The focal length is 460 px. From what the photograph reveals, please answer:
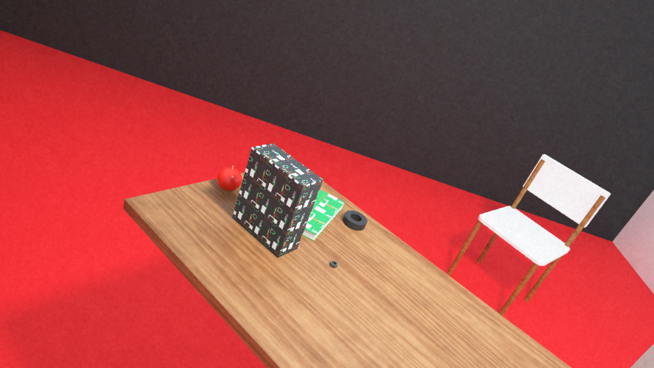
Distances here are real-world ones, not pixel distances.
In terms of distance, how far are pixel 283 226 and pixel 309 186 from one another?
110 mm

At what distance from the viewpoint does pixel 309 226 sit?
1.105 m

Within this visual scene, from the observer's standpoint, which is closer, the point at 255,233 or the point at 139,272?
the point at 255,233

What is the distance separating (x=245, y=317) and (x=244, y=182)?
309 millimetres

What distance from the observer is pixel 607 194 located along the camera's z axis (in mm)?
2518

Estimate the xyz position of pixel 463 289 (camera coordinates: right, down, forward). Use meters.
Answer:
(0.336, 0.259, 1.129)

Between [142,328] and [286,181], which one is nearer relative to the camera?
[286,181]

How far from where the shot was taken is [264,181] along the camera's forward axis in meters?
0.974

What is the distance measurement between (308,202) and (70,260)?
154.5cm

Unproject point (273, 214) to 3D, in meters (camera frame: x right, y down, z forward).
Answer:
(-0.114, 0.065, 0.978)

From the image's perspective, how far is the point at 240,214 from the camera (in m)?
1.045

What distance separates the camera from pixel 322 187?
132.8 cm

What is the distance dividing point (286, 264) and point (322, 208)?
0.796 feet

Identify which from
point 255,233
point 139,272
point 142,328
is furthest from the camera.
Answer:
point 139,272

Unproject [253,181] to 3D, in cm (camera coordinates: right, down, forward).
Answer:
(-16.1, -0.6, 99.6)

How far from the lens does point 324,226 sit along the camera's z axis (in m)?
1.148

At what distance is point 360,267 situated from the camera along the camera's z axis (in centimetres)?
106.7

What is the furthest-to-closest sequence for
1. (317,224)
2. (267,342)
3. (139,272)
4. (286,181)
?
(139,272), (317,224), (286,181), (267,342)

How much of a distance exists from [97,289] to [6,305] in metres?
0.314

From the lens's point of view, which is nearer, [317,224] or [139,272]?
[317,224]

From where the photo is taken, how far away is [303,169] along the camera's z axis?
0.968m

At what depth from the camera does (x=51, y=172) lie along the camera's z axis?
8.118 feet

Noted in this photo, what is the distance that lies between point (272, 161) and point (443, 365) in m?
0.527
